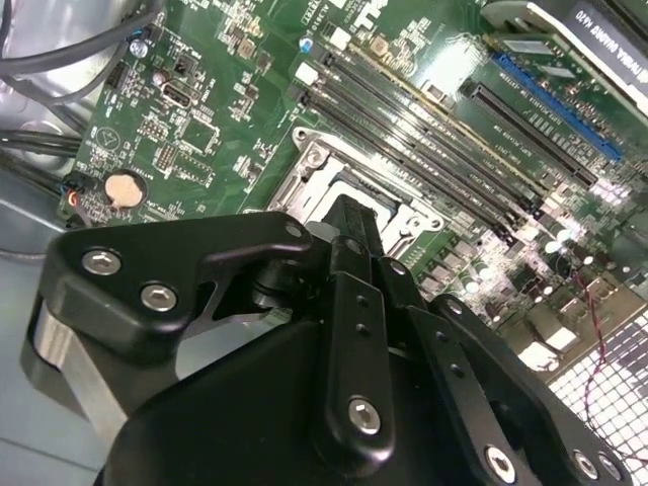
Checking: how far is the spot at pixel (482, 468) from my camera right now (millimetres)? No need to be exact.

Depth: 62 millimeters.

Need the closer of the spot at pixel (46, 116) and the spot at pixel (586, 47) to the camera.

Pretty sure it's the spot at pixel (586, 47).

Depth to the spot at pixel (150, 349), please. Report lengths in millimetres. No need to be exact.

I'd say 68 millimeters.

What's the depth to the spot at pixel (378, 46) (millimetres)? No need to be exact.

195 millimeters from the camera.

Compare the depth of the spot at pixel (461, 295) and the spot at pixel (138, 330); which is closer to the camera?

That's the spot at pixel (138, 330).

